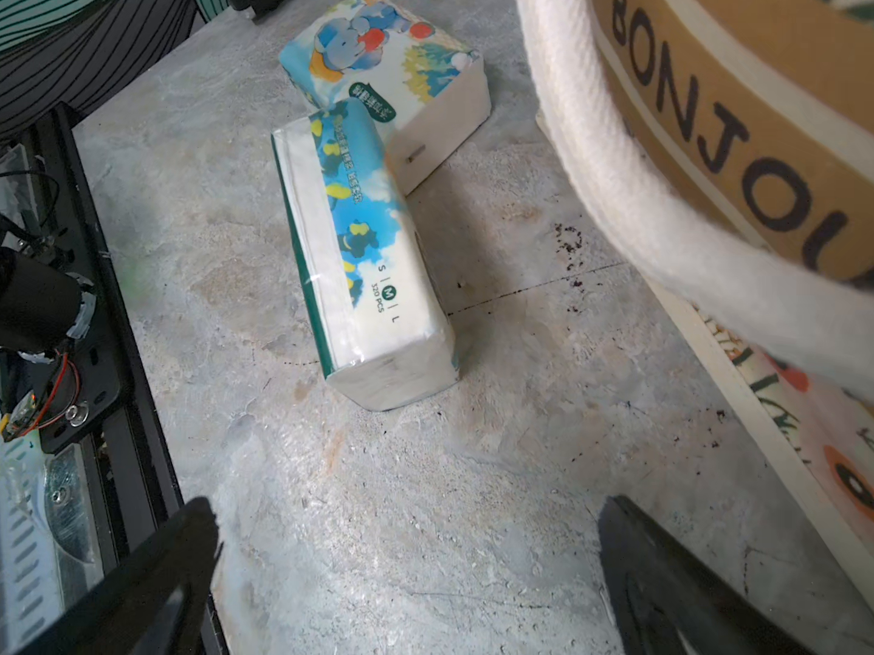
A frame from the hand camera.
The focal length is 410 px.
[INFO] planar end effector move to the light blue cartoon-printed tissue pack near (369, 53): left by 0.9 inches / up by 3.8 inches
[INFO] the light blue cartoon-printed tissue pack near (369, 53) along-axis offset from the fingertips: 10.5 inches
